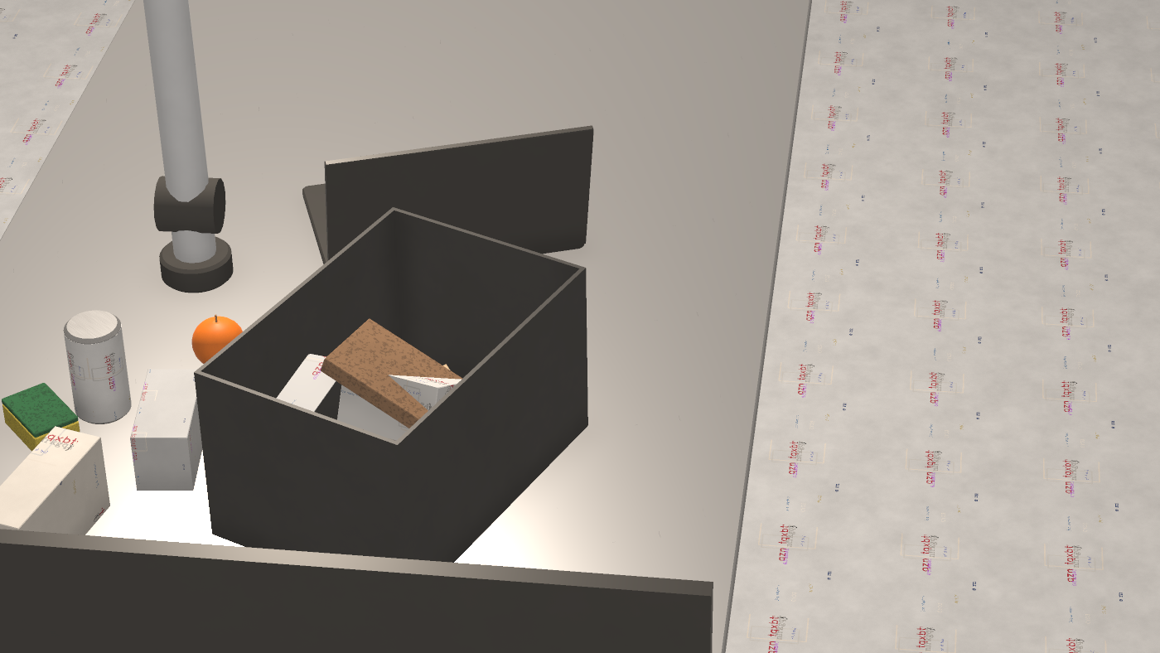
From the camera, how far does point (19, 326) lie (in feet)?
11.17

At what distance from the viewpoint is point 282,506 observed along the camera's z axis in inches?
117.11

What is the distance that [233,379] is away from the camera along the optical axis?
3001 mm

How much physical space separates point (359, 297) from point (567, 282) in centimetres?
26.8

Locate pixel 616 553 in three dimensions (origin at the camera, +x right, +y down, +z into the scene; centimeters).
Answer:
(4.0, 24.8, 302.6)

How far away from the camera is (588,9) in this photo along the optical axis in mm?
4067

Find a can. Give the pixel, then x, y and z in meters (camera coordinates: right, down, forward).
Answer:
(97, 367), at (-0.556, 0.047, 3.184)

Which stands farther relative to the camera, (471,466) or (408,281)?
(408,281)

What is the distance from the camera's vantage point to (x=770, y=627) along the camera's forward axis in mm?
3994

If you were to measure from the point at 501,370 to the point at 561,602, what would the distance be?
1.767 ft

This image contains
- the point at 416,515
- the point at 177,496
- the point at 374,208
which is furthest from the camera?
the point at 374,208

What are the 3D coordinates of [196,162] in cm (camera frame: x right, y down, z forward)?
(-46.8, -20.0, 337.6)

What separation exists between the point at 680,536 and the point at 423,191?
60.3 centimetres

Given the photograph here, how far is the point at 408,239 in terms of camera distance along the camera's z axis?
321.2 cm

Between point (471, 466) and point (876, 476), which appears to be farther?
point (876, 476)

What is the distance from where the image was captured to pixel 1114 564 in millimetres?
4101

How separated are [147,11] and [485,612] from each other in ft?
3.50

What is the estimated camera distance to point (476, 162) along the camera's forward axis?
336.9 cm
